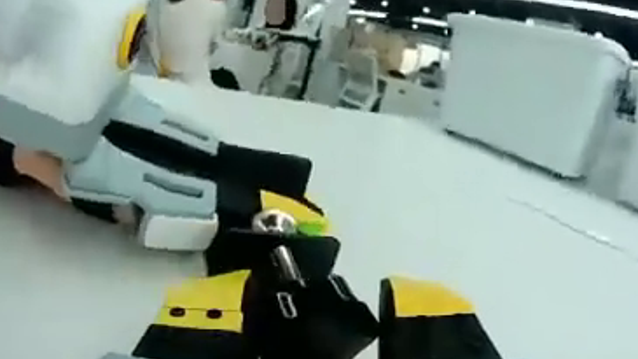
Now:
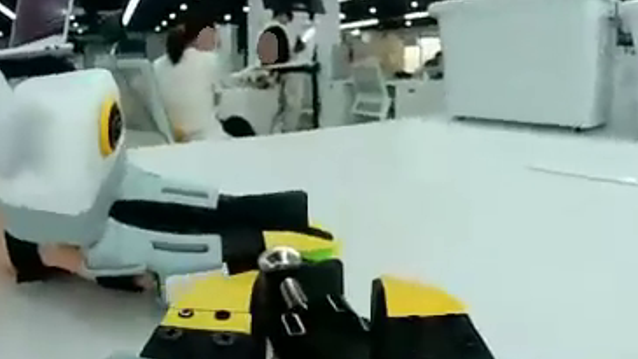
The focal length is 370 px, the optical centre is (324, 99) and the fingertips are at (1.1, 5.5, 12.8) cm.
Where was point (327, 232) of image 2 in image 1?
[318, 207]
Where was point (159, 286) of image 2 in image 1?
[139, 223]
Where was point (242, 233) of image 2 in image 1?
[238, 187]
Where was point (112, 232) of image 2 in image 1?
[102, 152]
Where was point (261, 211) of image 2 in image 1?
[261, 168]
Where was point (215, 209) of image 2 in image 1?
[214, 155]
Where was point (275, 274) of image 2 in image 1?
[267, 238]
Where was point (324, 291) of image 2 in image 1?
[320, 269]
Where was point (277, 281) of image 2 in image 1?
[268, 246]
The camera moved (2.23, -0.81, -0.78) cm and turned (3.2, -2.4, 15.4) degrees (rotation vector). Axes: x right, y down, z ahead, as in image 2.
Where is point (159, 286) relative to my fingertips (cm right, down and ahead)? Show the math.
Match in image 1: (139, 223)
Lens distortion: too large to triangulate
Estimated depth ≈ 14.0 cm
Right of the camera ≈ -7.5 cm
Down from the camera ≈ 8.5 cm
From the fingertips = (right, down, depth) - fingertips = (-7.5, 8.5, 14.0) - (1.1, 5.5, 12.8) = (-8.6, 3.0, 1.2) cm
Between the fingers? no
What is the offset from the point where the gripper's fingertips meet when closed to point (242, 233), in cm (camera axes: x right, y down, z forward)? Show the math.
Match in image 1: (238, 187)
Lens distortion: too large to triangulate
Estimated depth ≈ 17.0 cm
Right of the camera ≈ -4.0 cm
Down from the camera ≈ 6.6 cm
From the fingertips = (right, down, depth) - fingertips = (-4.0, 6.6, 17.0) - (1.1, 5.5, 12.8) = (-5.1, 1.1, 4.2) cm
Between the fingers? no
